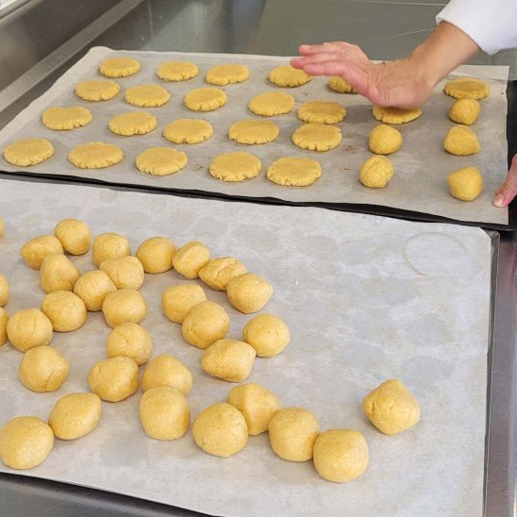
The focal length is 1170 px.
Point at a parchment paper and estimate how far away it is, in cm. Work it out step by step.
Pixel: (335, 164)
Edges: (10, 123), (505, 160)
Size in pixels = √((505 - 10)² + (160 - 123)²) = 496 px
True size ≈ 56.4 cm
Depth = focal length × true size / size in pixels = 1170 × 56.4 / 496 = 133.0 cm
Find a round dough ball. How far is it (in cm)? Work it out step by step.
Pixel: (391, 408)
Edges: (367, 394), (418, 422)
Size in pixels = √((418 - 367)² + (422 - 394)²) = 58 px
True size ≈ 4.8 cm
Depth = focal length × true size / size in pixels = 1170 × 4.8 / 58 = 96.8 cm
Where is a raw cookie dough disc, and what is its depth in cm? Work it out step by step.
Pixel: (95, 156)
Edges: (67, 157), (123, 154)
Size in pixels = √((123 - 67)² + (157 - 154)²) = 56 px
True size ≈ 6.3 cm
Depth = focal length × true size / size in pixels = 1170 × 6.3 / 56 = 131.6 cm
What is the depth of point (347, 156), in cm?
132.5
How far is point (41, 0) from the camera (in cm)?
151.8
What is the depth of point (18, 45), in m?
1.482
